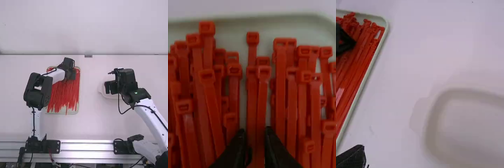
I need the approach-axis distance from the fingertips to the dish at (484, 129). (Unit: centimetres)
16.0 cm.
Is the tray at (372, 63) left or right of the gripper, and by how much (centimetres)?
14.9 cm left.
how much further does the gripper need to advance to be level with the tray at (372, 63)
(Unit: centimetres)
26.3 cm.
left or right to line up w/ the dish at (484, 129)?
Right.
